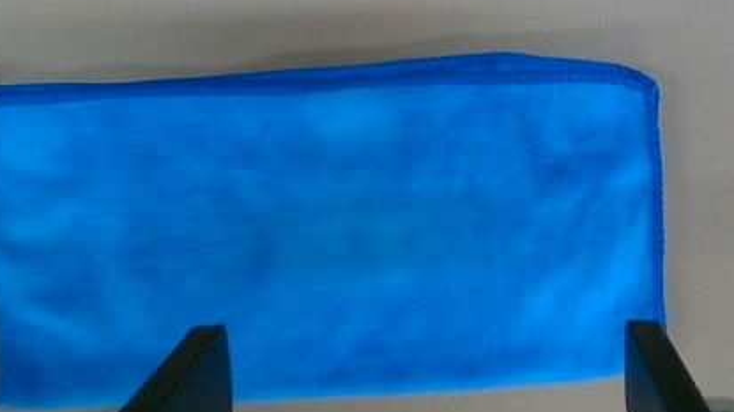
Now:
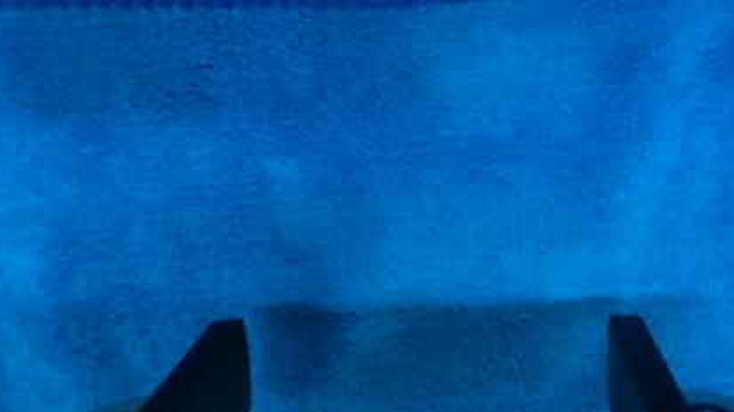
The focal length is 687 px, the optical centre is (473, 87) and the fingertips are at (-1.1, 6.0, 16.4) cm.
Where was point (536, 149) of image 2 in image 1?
[372, 162]
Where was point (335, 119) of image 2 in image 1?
[269, 148]
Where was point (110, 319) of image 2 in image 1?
[157, 253]
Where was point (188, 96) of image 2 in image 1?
[194, 139]
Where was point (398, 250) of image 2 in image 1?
[305, 214]
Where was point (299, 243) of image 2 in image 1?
[254, 212]
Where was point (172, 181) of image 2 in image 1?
[187, 181]
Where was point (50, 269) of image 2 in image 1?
[124, 228]
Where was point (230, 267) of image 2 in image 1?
[219, 225]
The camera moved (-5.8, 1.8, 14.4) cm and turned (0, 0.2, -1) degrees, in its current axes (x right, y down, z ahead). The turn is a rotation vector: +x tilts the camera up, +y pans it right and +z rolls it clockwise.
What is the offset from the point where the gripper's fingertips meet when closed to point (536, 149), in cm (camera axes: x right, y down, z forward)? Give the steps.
Match in image 1: (372, 162)
Lens distortion: small
Without the rotation = (372, 162) rotated by (0, -0.2, 1) degrees = (368, 160)
Disparity in x = 368 - 536 = -168 px
Pixels from centre = 368 - 473 = -105 px
Depth = (focal length × move right - pixels from centre × move ahead) / disparity = (687 × (-5.8) - (-105) × 14.4) / (-168) = (-3984.6 - (-1512)) / (-168) = -2472.6 / (-168) = 14.7 cm
Right of the camera = (x - centre x) × depth / focal length = (536 - 473) × 14.7 / 687 = 1.3 cm
Down from the camera = (y - centre y) × depth / focal length = (149 - 87) × 14.7 / 687 = 1.3 cm
From the fingertips = (right, down, depth) - fingertips = (1.3, 1.3, 14.7) - (-1.1, 6.0, 16.4) = (2.4, -4.7, -1.7) cm
Would the fingertips close on that exact spot? no
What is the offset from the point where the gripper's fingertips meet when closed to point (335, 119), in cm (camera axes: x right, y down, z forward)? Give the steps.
Match in image 1: (269, 148)
Lens distortion: small
Without the rotation = (269, 148) rotated by (0, -0.2, 1) degrees = (265, 144)
Disparity in x = 265 - 335 = -70 px
Pixels from centre = 265 - 473 = -208 px
Depth = (focal length × move right - pixels from centre × move ahead) / disparity = (687 × (-5.8) - (-208) × 14.4) / (-70) = (-3984.6 - (-2995.2)) / (-70) = -989.4 / (-70) = 14.1 cm
Right of the camera = (x - centre x) × depth / focal length = (335 - 473) × 14.1 / 687 = -2.8 cm
Down from the camera = (y - centre y) × depth / focal length = (119 - 87) × 14.1 / 687 = 0.7 cm
From the fingertips = (right, down, depth) - fingertips = (-2.8, 0.7, 14.1) - (-1.1, 6.0, 16.4) = (-1.7, -5.3, -2.3) cm
Would the fingertips close on that exact spot? no
